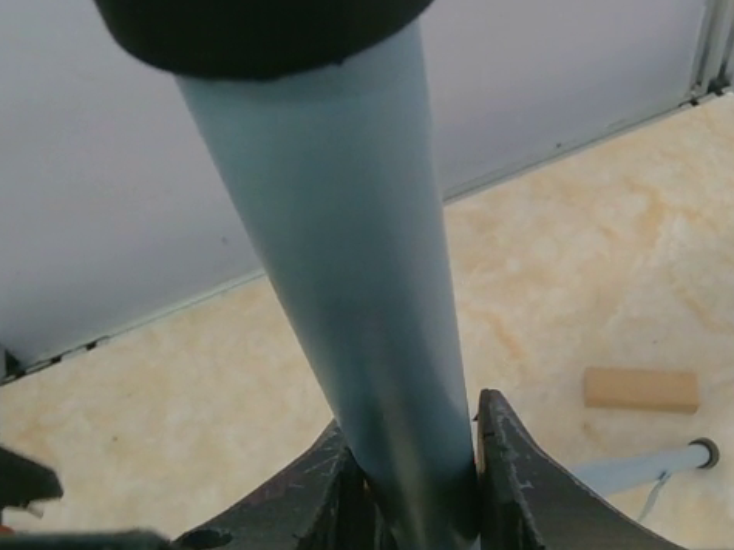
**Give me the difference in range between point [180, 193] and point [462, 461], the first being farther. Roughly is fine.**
460 millimeters

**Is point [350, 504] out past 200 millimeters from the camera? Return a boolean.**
false

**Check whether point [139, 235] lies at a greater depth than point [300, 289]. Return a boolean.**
true

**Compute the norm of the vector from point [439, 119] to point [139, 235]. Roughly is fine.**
274 millimeters

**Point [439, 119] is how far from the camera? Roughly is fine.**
604 millimeters

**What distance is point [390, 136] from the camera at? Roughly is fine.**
62 millimeters

